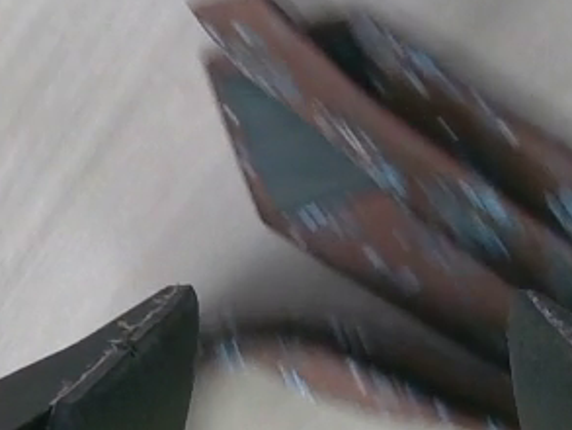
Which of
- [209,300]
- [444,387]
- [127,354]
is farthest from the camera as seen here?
[209,300]

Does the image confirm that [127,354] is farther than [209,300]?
No

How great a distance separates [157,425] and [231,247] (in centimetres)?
14.3

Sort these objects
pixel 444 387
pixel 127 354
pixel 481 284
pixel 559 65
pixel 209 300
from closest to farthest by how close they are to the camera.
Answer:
pixel 127 354
pixel 559 65
pixel 481 284
pixel 444 387
pixel 209 300

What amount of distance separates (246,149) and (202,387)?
0.330 feet

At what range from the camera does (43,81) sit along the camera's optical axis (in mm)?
280

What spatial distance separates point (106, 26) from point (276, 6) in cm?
6.6

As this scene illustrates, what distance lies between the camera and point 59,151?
0.943 feet

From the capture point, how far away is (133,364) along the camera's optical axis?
0.112 metres

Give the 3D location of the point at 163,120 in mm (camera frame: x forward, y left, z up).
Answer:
(262, 41, 32)

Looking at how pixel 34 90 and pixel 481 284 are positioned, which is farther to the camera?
pixel 34 90

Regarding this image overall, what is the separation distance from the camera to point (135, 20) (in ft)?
0.836

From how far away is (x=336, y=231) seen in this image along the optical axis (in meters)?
0.240

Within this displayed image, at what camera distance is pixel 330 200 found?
9.31 inches

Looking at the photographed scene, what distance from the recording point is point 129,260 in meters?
0.289

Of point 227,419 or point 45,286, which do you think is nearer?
point 227,419

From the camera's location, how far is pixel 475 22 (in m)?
0.206

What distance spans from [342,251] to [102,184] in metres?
0.096

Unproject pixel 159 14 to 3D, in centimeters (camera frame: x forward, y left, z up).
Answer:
(25.0, 4.0, 6.4)

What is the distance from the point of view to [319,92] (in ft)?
0.725

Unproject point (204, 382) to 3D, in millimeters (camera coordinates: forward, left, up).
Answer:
(292, 30, -63)

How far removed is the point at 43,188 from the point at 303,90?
12.3 cm

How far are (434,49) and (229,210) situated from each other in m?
0.090
